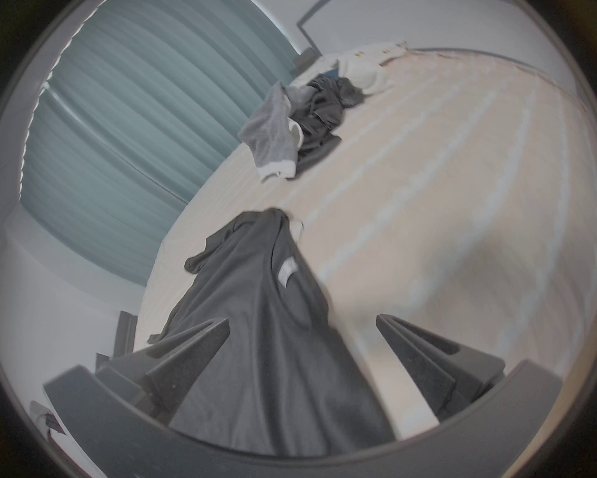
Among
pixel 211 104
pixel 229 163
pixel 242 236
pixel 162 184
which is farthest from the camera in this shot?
pixel 162 184

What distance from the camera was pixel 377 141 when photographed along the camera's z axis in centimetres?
21.3

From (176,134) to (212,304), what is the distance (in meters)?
1.538

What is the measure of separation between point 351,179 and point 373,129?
126mm

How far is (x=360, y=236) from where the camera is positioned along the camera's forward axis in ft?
0.521

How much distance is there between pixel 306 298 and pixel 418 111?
13.46 inches

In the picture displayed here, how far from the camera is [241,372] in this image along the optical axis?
0.155m

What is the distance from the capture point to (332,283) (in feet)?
0.504

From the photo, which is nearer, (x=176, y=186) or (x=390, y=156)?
(x=390, y=156)

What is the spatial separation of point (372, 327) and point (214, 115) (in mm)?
1637

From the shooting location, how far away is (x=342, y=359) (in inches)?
4.11

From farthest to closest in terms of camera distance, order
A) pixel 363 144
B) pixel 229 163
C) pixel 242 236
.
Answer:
pixel 229 163 > pixel 242 236 > pixel 363 144

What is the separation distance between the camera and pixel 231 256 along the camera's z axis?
0.273 meters

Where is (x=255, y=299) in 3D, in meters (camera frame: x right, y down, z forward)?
(-0.055, 0.079, 0.197)

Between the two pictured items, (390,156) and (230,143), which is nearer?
(390,156)

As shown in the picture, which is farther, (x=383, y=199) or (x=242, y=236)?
(x=242, y=236)

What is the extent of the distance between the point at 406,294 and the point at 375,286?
2.7cm

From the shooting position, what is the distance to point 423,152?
155mm

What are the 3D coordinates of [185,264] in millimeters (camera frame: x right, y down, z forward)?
(-273, 63, 341)

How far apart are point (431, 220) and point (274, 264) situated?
7.11 inches

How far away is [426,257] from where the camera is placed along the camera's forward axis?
0.112 metres

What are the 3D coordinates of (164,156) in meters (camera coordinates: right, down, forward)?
(-1.184, -0.726, 1.079)

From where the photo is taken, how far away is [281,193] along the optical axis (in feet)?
0.963
